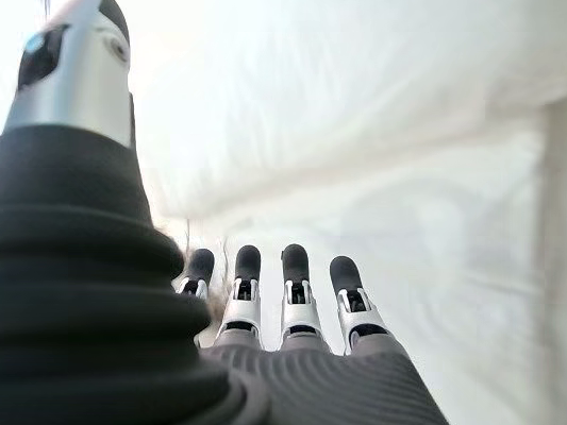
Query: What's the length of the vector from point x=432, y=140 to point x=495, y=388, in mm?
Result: Around 204 mm, point to point.
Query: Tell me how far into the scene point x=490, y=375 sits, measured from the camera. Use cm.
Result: Looks like 28.9 cm.
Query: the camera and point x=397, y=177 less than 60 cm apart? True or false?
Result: True.
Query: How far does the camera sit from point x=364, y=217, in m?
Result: Depth: 0.390 m.
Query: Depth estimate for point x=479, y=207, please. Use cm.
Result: Roughly 28.7 cm.
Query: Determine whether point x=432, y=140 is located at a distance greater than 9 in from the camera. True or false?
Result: True.
